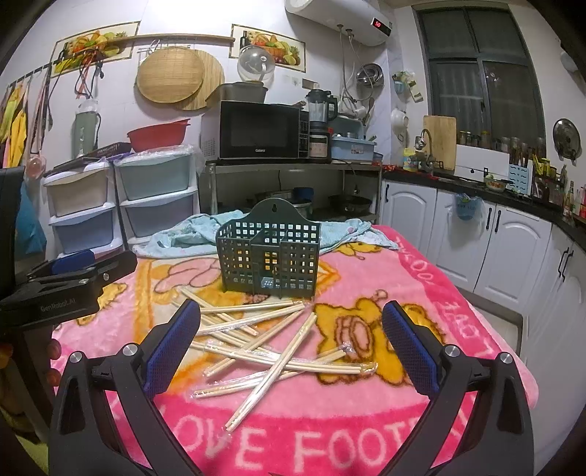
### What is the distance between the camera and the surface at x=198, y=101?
roughly 977 mm

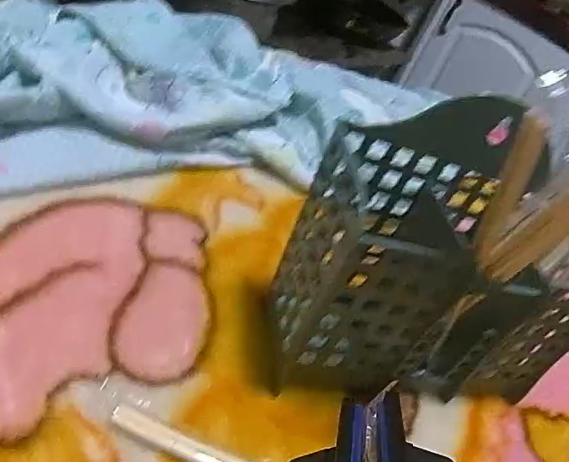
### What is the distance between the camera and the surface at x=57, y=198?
roughly 310 mm

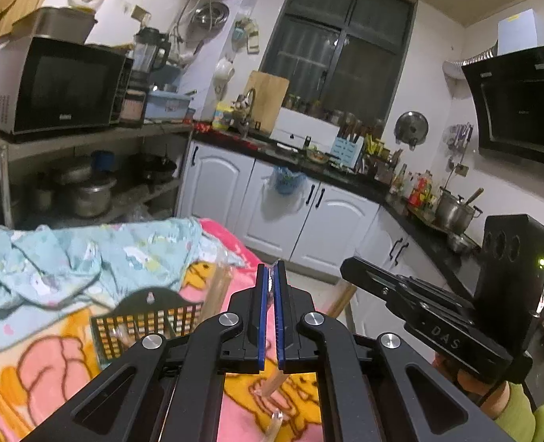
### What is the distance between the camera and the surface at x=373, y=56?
roughly 1620 mm

